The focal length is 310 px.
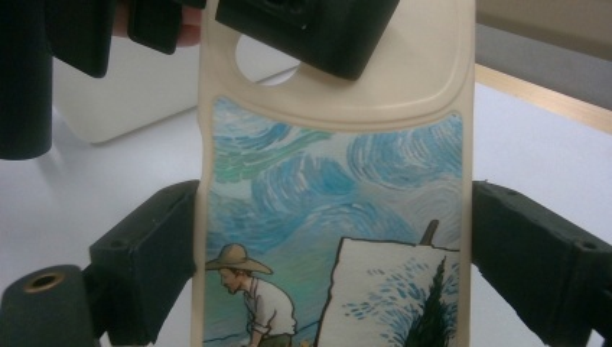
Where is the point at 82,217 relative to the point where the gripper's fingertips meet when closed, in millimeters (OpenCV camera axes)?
(-168, 25, 111)

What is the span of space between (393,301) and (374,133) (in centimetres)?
4.1

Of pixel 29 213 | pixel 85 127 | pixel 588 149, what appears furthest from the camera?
pixel 588 149

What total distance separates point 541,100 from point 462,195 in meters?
0.400

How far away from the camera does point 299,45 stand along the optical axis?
0.079 m

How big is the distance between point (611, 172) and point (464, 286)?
11.27 inches

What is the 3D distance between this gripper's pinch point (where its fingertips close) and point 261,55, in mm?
265

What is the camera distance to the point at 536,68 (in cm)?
184.6

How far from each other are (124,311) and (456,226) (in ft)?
0.250

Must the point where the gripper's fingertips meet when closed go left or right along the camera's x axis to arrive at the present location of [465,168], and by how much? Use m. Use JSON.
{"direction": "right", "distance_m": 0.033}

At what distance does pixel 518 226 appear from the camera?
70mm

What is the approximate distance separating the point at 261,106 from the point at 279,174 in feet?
0.057

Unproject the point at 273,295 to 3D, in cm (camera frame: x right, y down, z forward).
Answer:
(-0.8, 2.9, 7.5)

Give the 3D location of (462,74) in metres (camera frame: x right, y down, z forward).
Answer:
(0.042, -0.026, 0.083)

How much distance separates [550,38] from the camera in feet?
4.268

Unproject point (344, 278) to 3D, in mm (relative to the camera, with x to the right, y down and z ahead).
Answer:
(9, 25, 75)

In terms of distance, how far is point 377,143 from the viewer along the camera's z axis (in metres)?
0.077

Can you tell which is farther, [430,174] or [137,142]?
[137,142]

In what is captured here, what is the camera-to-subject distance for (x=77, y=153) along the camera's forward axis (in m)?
0.270

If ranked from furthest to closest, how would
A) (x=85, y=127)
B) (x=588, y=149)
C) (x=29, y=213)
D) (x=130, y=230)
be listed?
1. (x=588, y=149)
2. (x=85, y=127)
3. (x=29, y=213)
4. (x=130, y=230)

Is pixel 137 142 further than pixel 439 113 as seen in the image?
Yes

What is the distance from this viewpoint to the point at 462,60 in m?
0.084

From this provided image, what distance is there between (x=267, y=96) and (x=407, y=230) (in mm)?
48

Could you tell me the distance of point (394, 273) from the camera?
0.076 meters

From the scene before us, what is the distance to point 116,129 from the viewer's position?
275mm

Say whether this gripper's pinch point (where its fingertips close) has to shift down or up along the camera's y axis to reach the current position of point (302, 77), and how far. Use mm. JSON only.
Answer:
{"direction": "up", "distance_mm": 31}

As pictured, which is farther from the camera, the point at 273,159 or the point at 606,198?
the point at 606,198
